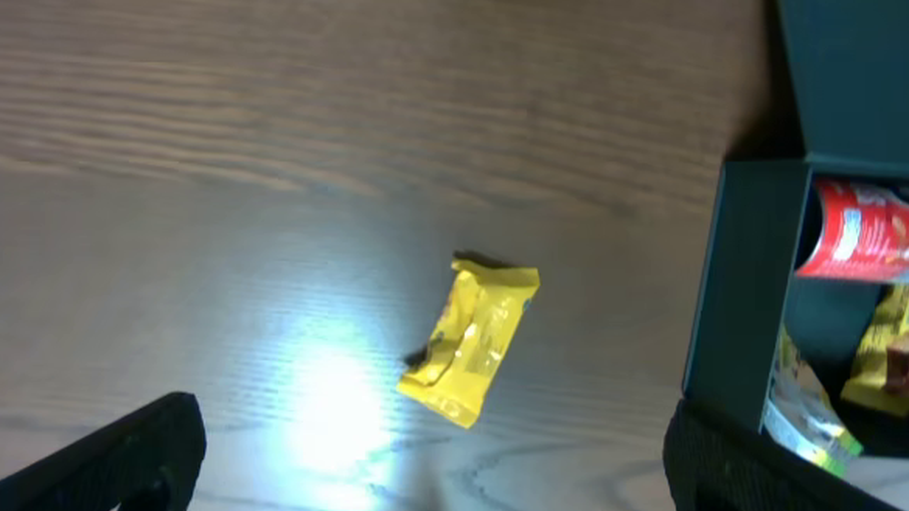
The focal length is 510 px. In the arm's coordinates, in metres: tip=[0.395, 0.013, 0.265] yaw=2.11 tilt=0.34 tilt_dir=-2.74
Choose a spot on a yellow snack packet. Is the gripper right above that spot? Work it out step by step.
Yellow snack packet: pixel (446, 382)
Spot straight below the gripper: (411, 243)
Error right in the image: about 0.025 m
Error up in the image: about -0.094 m
Image right, in the arm's axes = (cos(yaw), sin(yaw)) = (cos(2.11), sin(2.11)) = (-0.513, 0.858)
Image up, in the arm's axes = (-sin(yaw), cos(yaw)) = (-0.858, -0.513)
Move = error right * image right + error up * image up = 0.025 * (-0.513, 0.858) + (-0.094) * (-0.858, -0.513) = (0.068, 0.070) m
New position = tip + move = (0.395, 0.013) + (0.068, 0.070) = (0.463, 0.083) m
Distance to move = sqrt(0.068^2 + 0.070^2) = 0.098 m
Lined up (within 0.02 m)? 0.098 >= 0.02, so no
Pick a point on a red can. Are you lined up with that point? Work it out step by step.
Red can: pixel (864, 224)
Spot straight below the gripper: (411, 243)
Error right in the image: about 0.274 m
Error up in the image: about 0.022 m
Image right, in the arm's axes = (cos(yaw), sin(yaw)) = (cos(2.11), sin(2.11)) = (-0.513, 0.858)
Image up, in the arm's axes = (-sin(yaw), cos(yaw)) = (-0.858, -0.513)
Move = error right * image right + error up * image up = 0.274 * (-0.513, 0.858) + 0.022 * (-0.858, -0.513) = (-0.159, 0.224) m
New position = tip + move = (0.395, 0.013) + (-0.159, 0.224) = (0.236, 0.237) m
Distance to move = sqrt((-0.159)^2 + 0.224^2) = 0.275 m
Lined up (within 0.02 m)? 0.275 >= 0.02, so no
